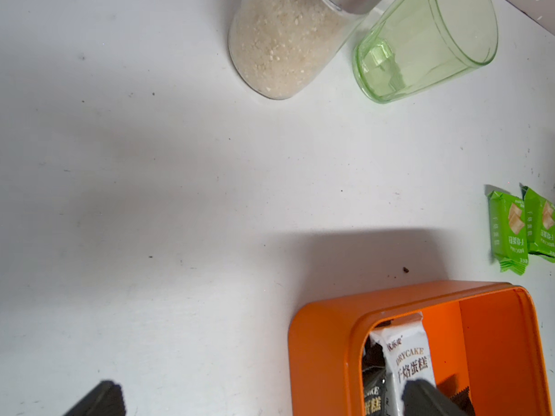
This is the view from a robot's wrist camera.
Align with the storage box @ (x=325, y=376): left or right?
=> right
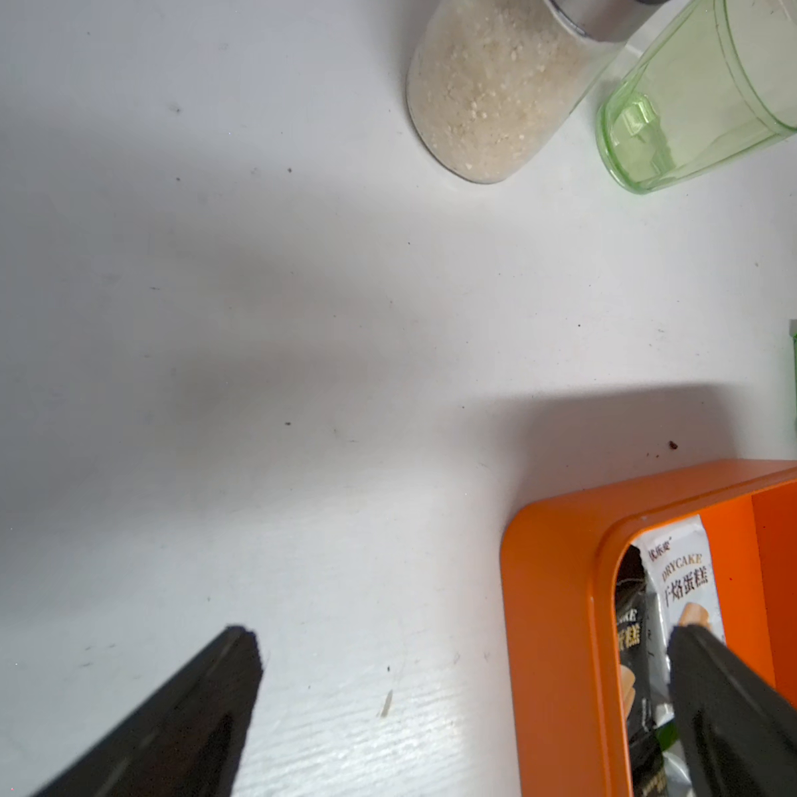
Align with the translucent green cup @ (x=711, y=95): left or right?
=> right
